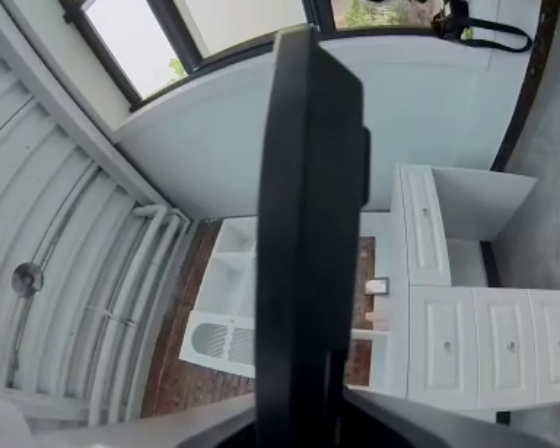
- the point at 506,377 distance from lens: 321 mm
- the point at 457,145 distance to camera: 1022 mm
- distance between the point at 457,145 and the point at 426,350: 1152 mm
